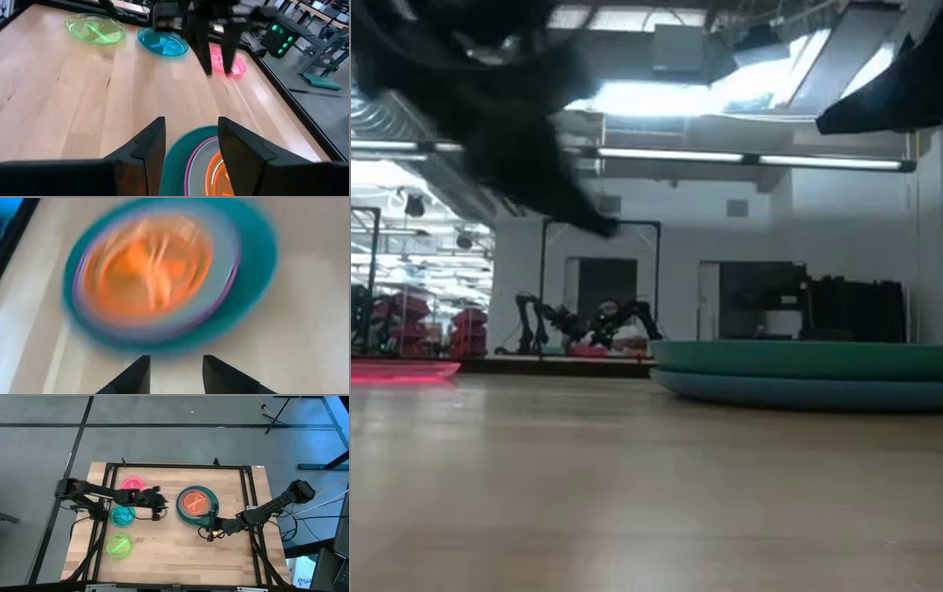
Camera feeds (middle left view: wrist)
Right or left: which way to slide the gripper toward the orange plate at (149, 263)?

Left

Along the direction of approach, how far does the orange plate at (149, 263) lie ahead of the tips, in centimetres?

18.9 centimetres

